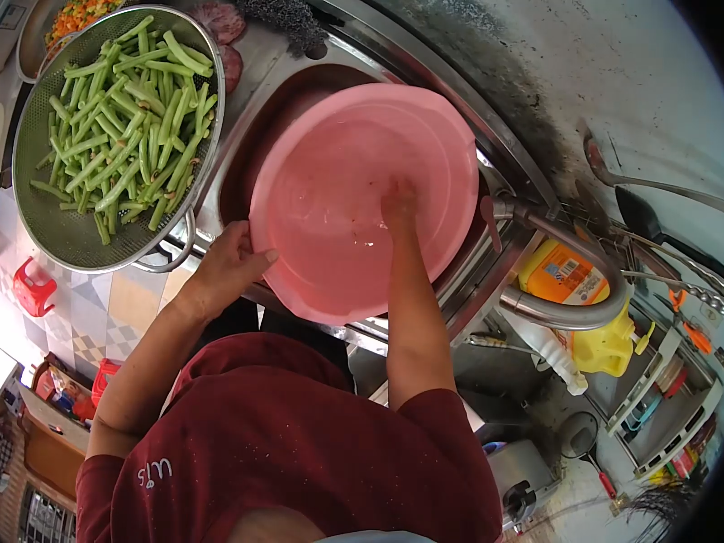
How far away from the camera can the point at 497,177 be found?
43.7cm

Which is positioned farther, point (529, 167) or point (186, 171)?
point (529, 167)

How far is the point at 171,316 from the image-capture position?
0.224m

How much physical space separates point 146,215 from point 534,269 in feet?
1.966

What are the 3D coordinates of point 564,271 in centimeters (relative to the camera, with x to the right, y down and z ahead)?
(35.0, 0.1, 38.9)

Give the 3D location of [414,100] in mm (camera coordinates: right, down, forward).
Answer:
(75, -224, 316)

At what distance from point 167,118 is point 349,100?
0.662 ft

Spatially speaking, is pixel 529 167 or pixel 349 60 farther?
pixel 529 167

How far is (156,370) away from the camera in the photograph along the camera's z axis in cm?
22.0

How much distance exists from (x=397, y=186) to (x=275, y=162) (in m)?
0.272

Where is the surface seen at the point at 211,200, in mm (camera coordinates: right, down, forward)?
(-217, -104, 357)

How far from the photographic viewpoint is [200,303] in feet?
0.767

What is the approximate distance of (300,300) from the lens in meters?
0.414

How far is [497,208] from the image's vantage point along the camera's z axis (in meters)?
0.400

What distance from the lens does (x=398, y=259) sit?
1.430 ft

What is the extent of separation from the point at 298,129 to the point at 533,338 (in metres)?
0.477

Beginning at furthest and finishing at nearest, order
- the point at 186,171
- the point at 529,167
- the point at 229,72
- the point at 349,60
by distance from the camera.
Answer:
the point at 529,167
the point at 349,60
the point at 229,72
the point at 186,171

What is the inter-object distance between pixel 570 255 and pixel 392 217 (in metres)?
0.337

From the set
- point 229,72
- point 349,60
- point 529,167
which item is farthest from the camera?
point 529,167

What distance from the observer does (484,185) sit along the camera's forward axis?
46.3 centimetres

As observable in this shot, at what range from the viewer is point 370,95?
0.291m

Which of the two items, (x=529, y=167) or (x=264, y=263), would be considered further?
(x=529, y=167)

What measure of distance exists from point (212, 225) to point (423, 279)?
332 millimetres
